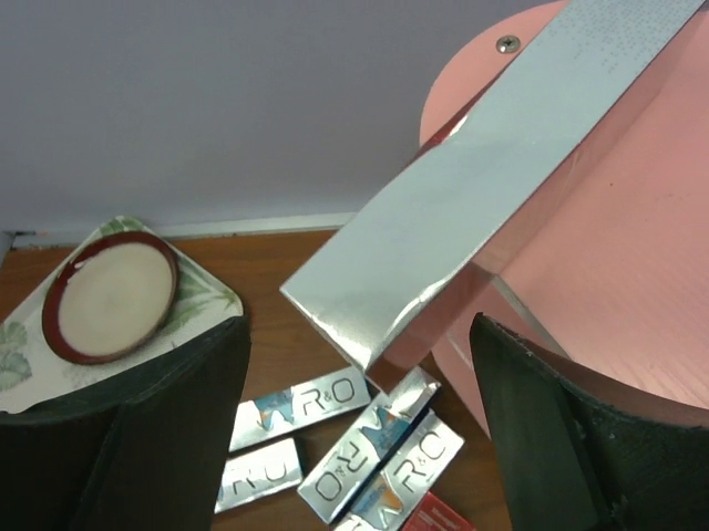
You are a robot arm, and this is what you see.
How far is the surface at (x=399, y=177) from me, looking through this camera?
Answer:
It's 0.146 meters away.
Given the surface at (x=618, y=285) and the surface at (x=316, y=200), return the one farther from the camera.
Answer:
The surface at (x=316, y=200), I'd say.
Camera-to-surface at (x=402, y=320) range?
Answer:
Somewhere near 0.126 meters.
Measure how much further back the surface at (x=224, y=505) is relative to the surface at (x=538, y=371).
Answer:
Roughly 0.365 meters farther from the camera.
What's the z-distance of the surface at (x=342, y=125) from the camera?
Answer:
Its depth is about 0.497 meters.
